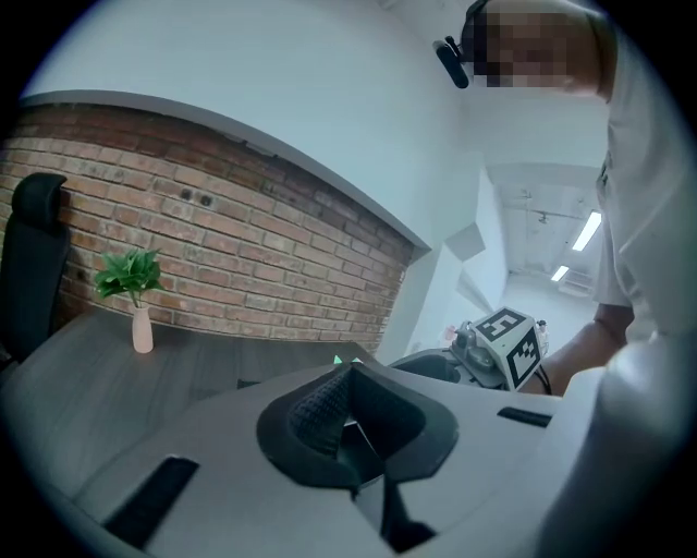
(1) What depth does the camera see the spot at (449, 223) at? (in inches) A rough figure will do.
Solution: roughly 34 inches
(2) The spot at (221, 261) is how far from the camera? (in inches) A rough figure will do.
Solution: roughly 19 inches
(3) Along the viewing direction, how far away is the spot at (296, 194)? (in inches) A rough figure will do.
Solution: roughly 22 inches
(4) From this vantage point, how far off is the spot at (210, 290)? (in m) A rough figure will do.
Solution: roughly 0.47 meters
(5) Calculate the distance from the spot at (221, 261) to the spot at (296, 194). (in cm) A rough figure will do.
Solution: roughly 36 centimeters
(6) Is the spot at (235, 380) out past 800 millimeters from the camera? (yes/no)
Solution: no
